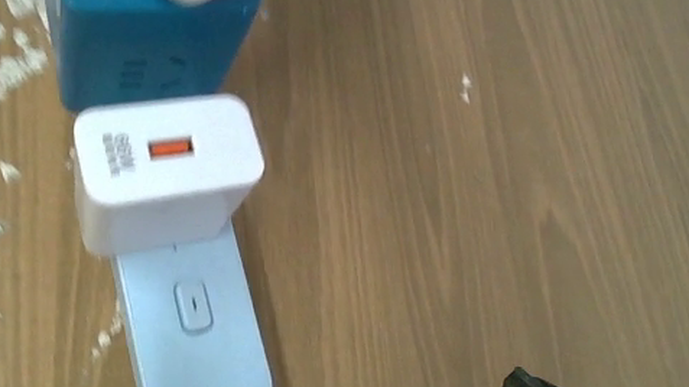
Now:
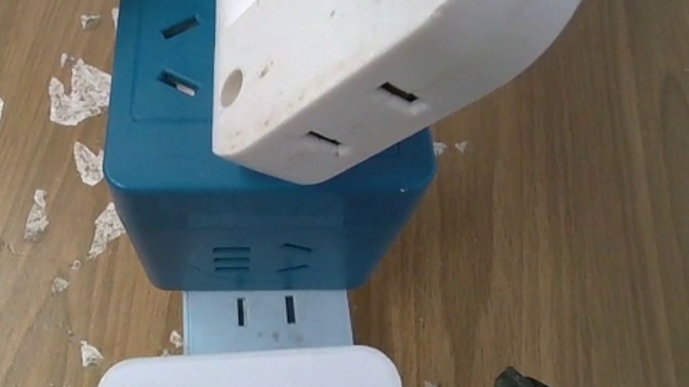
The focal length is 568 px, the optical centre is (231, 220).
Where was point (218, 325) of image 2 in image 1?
hidden
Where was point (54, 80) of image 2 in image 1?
out of view
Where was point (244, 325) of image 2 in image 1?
hidden
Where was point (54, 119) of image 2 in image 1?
out of view
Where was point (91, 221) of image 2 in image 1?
out of view
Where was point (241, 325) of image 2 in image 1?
hidden
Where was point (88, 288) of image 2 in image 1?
out of view
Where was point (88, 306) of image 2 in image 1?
[0, 137]
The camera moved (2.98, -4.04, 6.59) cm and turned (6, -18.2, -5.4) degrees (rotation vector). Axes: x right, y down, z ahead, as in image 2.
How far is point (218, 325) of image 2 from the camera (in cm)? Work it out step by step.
Match in image 1: hidden, so can't triangulate
Depth ~ 14.6 cm
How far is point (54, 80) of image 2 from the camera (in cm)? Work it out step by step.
Match in image 1: out of view, so can't triangulate
Depth ~ 21.0 cm
